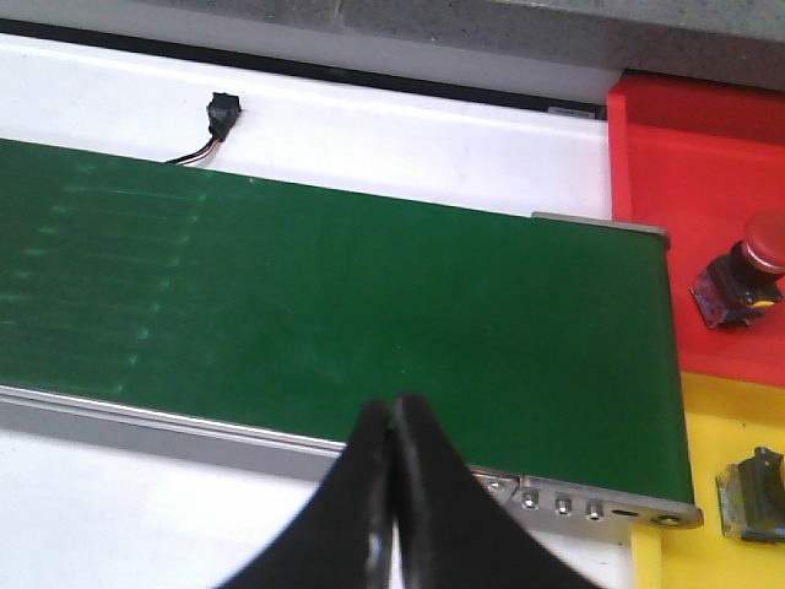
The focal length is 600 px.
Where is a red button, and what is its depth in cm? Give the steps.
Position in the image: (764, 230)
Endpoints: (764, 211), (764, 263)
Span in the image = 263 - 211 = 52 px
Physical span: about 3.1 cm
Depth = focal length * physical span / span in the image = 600 * 3.1 / 52 = 35.8 cm
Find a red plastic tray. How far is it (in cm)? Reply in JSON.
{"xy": [696, 146], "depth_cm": 48.1}
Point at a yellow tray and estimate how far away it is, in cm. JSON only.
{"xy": [734, 416], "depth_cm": 35.3}
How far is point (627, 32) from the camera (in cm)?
42.1
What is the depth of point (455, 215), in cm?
34.5
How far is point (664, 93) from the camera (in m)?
0.463
